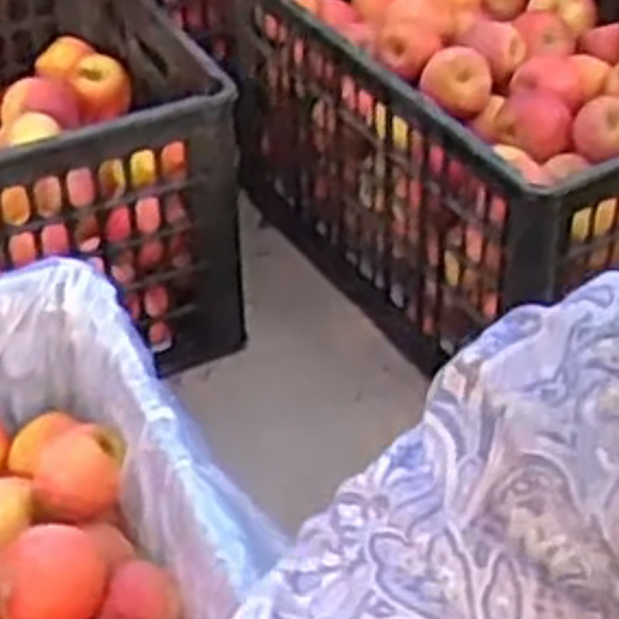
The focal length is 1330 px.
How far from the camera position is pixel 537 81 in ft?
3.803

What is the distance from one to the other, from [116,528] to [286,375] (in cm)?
35.0

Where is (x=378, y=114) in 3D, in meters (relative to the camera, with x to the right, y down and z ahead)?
(0.058, -0.166, 1.123)

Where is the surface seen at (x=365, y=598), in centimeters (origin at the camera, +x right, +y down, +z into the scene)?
(1.6, 8.4, 39.4)

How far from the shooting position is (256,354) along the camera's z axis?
1211mm

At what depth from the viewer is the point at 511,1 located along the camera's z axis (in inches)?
52.31

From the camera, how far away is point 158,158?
1107mm

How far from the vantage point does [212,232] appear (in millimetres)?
1160

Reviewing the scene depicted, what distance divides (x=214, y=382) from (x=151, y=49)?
0.309 meters

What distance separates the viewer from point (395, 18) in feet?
3.943

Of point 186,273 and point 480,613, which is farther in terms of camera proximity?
point 186,273

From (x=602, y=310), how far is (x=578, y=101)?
81.4cm

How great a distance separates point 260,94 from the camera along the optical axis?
131.7 centimetres

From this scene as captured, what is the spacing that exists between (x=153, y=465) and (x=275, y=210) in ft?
2.101

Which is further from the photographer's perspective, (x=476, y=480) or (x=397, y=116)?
(x=397, y=116)

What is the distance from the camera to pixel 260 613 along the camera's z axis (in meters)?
0.411

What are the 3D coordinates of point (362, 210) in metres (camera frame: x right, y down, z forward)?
(0.050, -0.092, 1.235)

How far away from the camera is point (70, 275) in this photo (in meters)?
0.871

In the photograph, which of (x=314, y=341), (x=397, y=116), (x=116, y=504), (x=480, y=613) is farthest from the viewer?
(x=314, y=341)

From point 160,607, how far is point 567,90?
1.973 ft

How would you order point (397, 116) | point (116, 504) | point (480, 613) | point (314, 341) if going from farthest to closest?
1. point (314, 341)
2. point (397, 116)
3. point (116, 504)
4. point (480, 613)

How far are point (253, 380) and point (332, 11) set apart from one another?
0.374m

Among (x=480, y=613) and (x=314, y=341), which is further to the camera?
(x=314, y=341)
